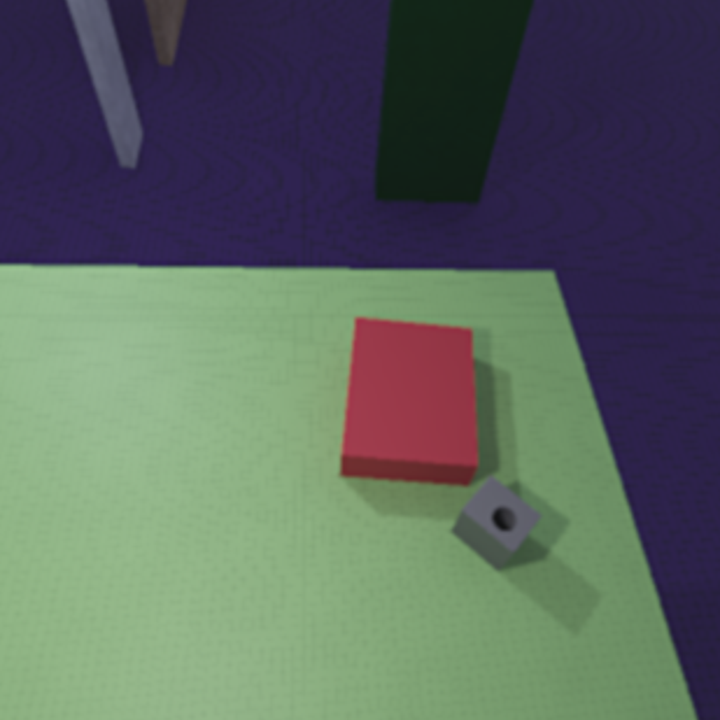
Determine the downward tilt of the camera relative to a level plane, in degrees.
approximately 54°
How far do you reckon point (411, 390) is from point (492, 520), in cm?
approximately 16.1 centimetres
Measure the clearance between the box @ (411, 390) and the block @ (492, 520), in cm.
approximately 1.7 centimetres
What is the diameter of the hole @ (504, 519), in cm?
approximately 2.5 centimetres
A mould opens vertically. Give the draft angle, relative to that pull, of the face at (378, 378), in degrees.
approximately 90°
